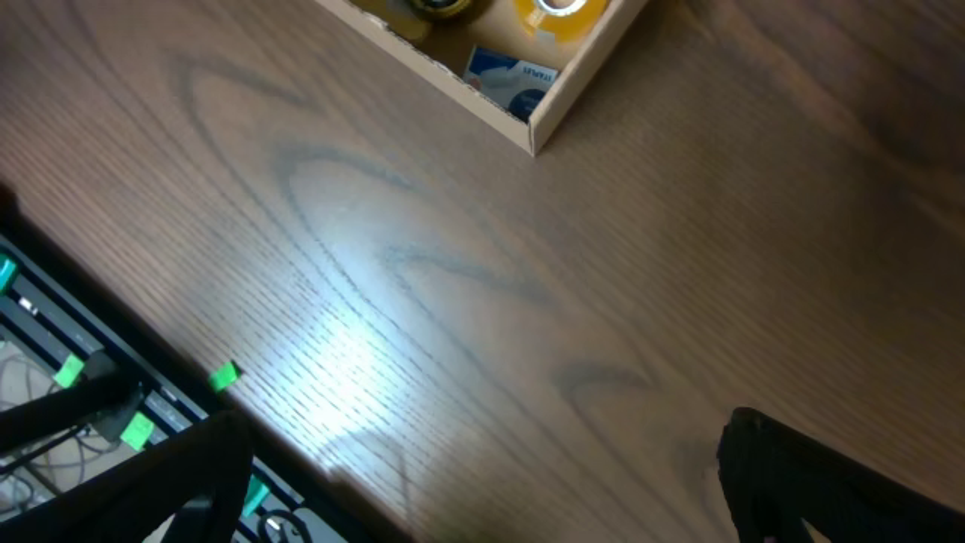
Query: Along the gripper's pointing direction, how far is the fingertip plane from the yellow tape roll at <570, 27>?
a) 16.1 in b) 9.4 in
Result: b
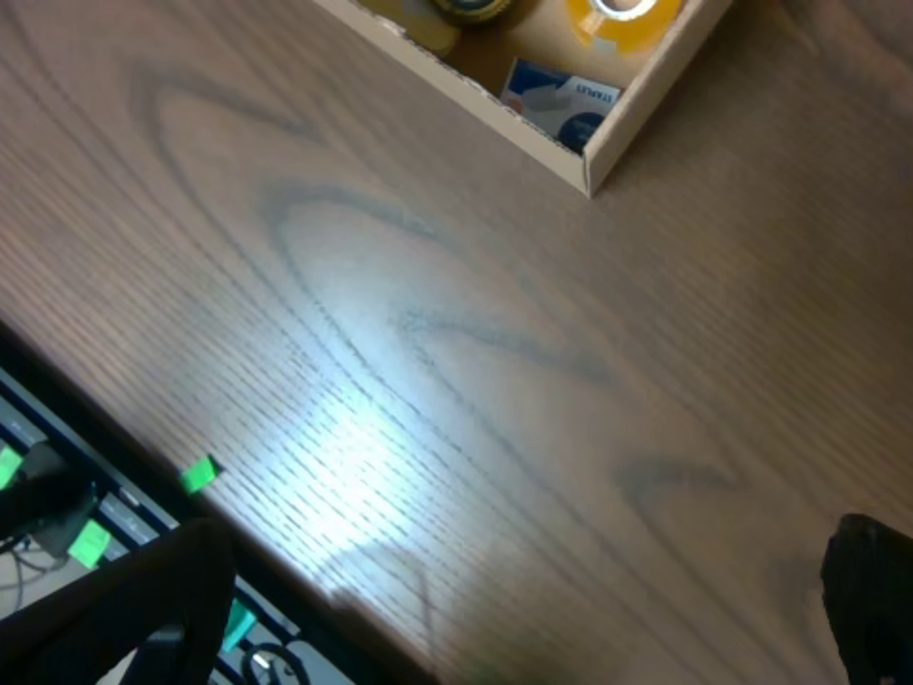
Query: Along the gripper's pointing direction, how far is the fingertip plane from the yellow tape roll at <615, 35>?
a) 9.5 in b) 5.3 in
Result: a
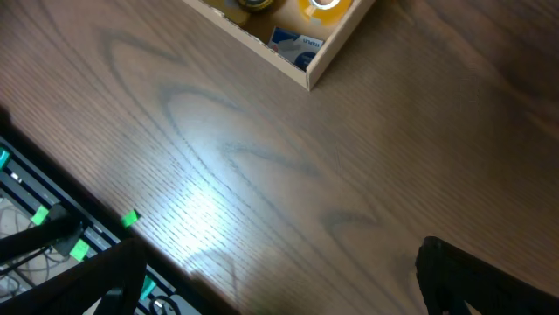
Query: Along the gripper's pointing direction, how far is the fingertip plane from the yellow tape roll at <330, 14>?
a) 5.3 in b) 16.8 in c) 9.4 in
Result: c
